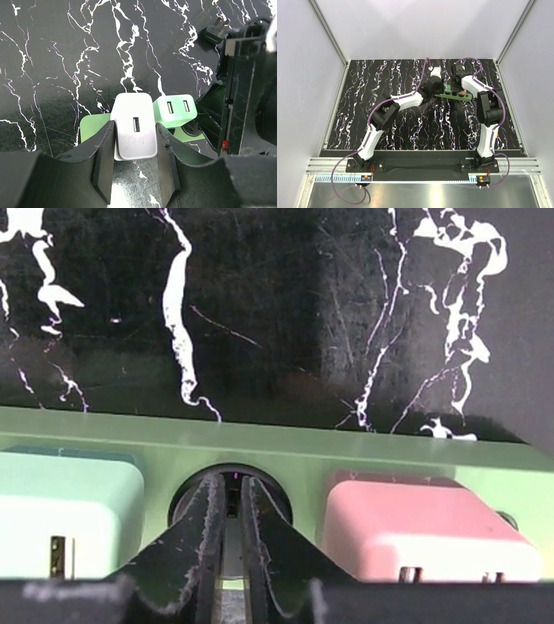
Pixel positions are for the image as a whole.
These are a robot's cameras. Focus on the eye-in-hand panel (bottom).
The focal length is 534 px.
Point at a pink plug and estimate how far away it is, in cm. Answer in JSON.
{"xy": [429, 523], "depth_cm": 11.8}
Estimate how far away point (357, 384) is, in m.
0.177
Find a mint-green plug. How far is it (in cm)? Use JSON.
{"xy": [29, 511], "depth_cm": 10.4}
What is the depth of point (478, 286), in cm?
16.8
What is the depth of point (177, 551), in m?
0.092
